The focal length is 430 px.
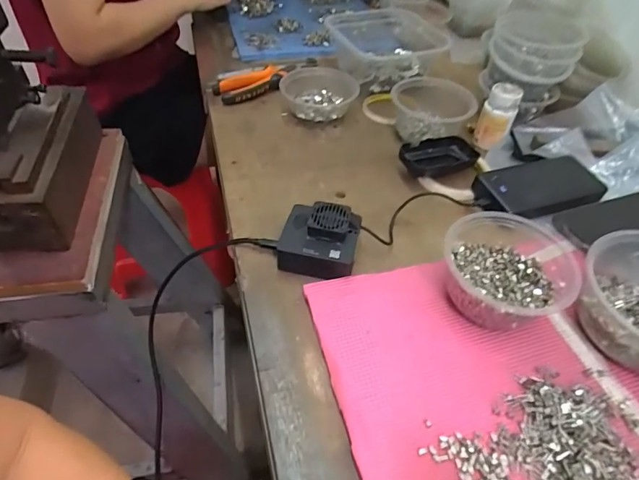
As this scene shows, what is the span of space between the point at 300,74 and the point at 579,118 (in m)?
0.41

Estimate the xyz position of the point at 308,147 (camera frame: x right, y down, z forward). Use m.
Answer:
(-0.016, -0.132, 0.610)

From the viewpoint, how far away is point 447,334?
39.4 cm

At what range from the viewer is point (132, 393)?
631 millimetres

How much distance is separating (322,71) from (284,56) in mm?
151

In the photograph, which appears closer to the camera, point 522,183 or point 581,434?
point 581,434

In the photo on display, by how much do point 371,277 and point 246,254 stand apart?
0.446 ft

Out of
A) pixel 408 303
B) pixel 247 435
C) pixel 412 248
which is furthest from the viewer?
pixel 247 435

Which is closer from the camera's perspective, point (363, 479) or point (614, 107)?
point (363, 479)

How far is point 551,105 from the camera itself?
0.61m

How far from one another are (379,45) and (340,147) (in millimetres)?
325

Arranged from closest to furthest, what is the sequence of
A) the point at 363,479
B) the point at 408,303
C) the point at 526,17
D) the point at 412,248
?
1. the point at 363,479
2. the point at 408,303
3. the point at 412,248
4. the point at 526,17

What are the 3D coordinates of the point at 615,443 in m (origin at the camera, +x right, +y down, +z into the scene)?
(0.226, 0.155, 0.327)

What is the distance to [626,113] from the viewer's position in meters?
0.60

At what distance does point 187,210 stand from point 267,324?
3.635ft

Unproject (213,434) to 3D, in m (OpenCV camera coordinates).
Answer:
(-0.197, 0.360, 0.795)

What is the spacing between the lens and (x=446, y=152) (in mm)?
571

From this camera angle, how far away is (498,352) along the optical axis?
1.259 ft

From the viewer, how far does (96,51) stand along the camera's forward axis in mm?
693

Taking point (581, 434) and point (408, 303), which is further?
point (408, 303)

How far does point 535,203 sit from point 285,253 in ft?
0.98

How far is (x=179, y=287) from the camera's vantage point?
3.331 feet

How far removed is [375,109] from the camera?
0.69m
